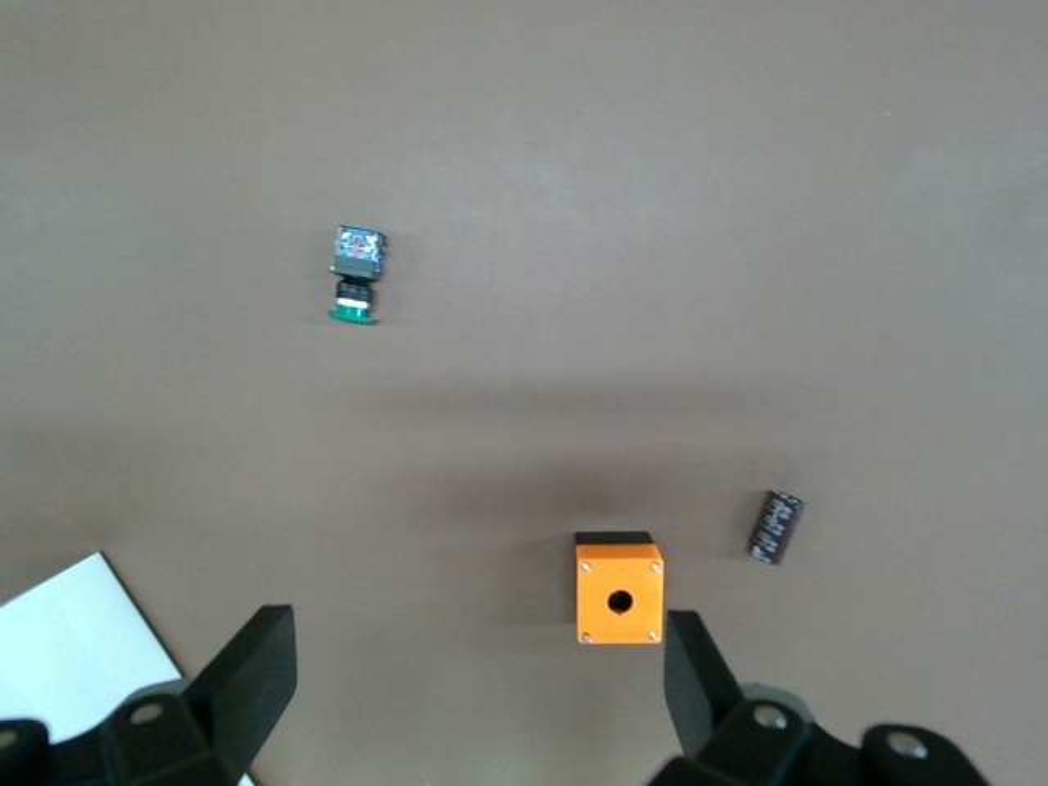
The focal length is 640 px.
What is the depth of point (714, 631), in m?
0.61
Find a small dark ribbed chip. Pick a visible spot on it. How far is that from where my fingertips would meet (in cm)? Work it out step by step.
Where the fingertips would meet: pixel (486, 626), depth ≈ 16.4 cm
Small dark ribbed chip: pixel (780, 514), depth ≈ 56.0 cm
Forward = object depth − fingertip depth = 56.0 − 16.4 = 39.6 cm
Right of the fingertips ≈ 23.4 cm
Down from the fingertips ≈ 4.6 cm
Total distance = √(forward² + right² + down²) = √(39.6² + 23.4² + 4.6²) = 46.2 cm
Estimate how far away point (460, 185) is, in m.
0.54
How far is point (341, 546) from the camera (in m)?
0.60
